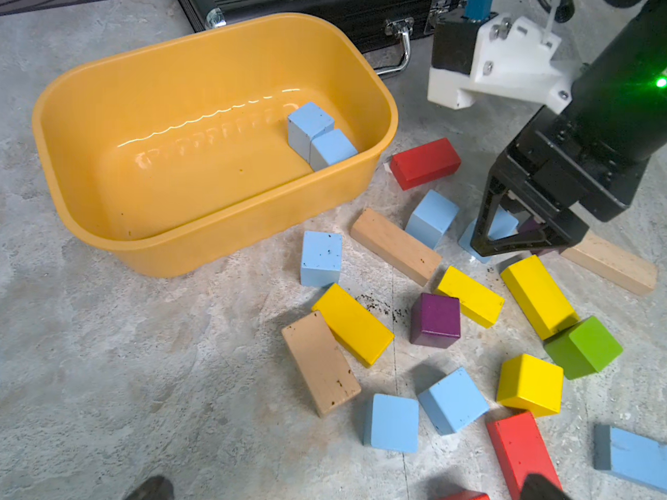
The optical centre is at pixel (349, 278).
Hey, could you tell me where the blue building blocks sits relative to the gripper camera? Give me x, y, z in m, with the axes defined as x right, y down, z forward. (0.029, 0.079, 0.217)
